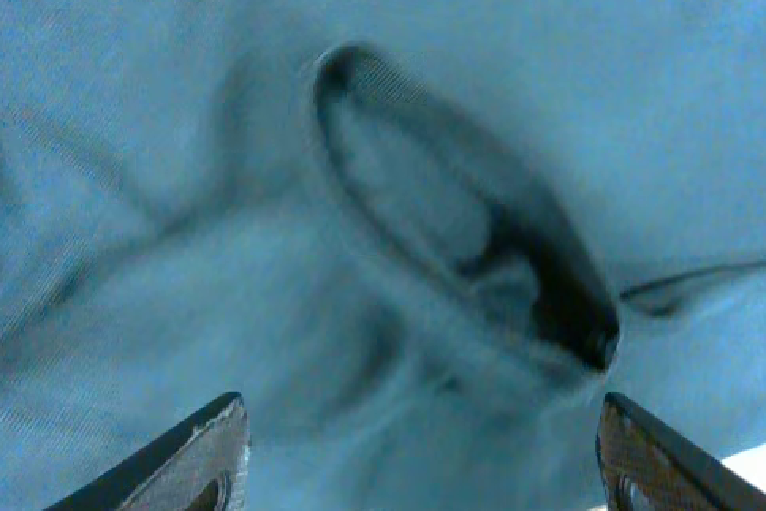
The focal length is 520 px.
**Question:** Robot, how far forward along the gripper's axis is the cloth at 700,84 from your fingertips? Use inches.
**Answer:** 6.9 inches

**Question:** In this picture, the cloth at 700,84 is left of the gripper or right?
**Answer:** right

